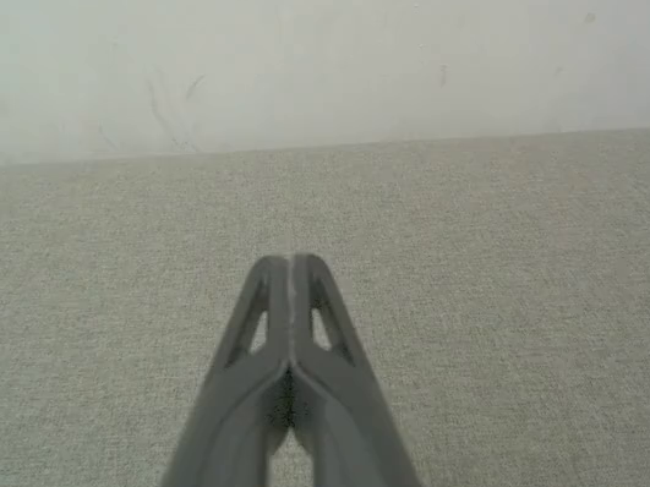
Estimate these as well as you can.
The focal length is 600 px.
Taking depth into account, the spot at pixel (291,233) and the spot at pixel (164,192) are ten centimetres apart.
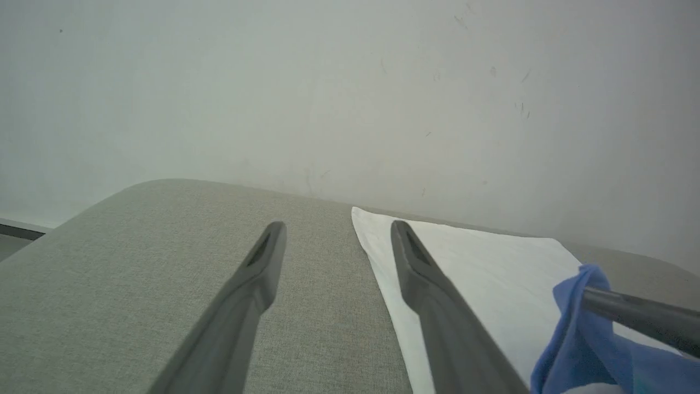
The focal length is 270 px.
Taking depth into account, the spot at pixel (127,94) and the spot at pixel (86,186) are twenty-seven centimetres apart.
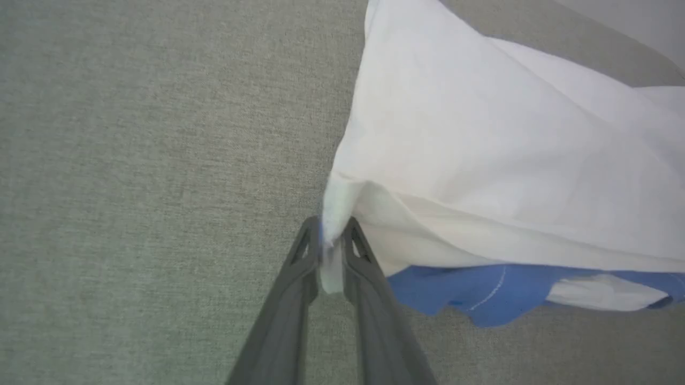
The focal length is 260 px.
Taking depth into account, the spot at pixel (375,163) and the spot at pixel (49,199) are fifteen centimetres apart.
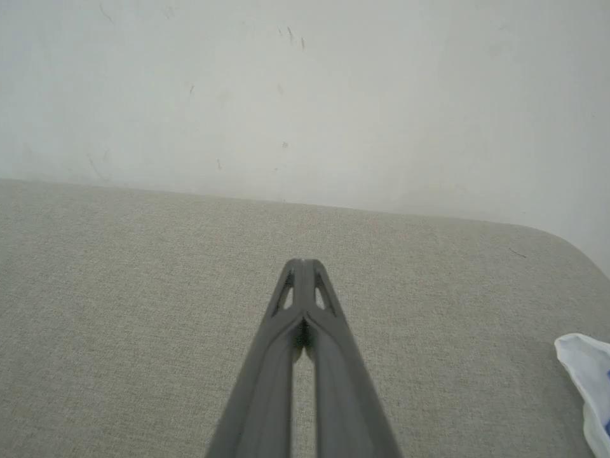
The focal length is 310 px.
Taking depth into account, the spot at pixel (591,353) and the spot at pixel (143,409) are thirty-two centimetres apart.
